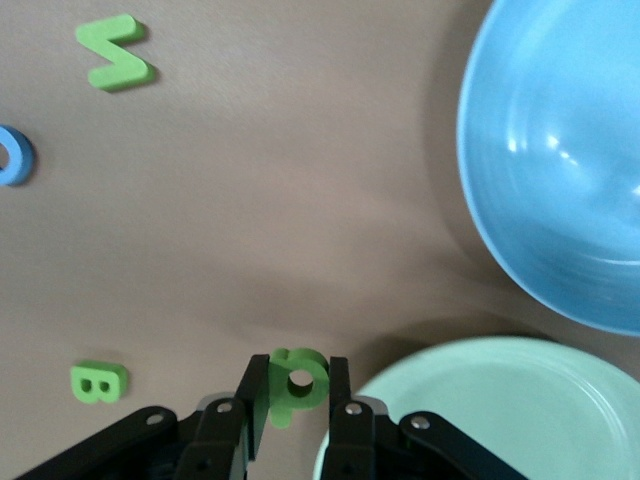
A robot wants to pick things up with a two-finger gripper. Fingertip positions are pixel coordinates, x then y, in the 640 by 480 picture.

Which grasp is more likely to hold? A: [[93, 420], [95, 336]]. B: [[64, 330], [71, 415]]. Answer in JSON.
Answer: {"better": "A", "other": "slips"}

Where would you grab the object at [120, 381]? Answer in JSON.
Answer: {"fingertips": [[57, 337], [142, 419]]}

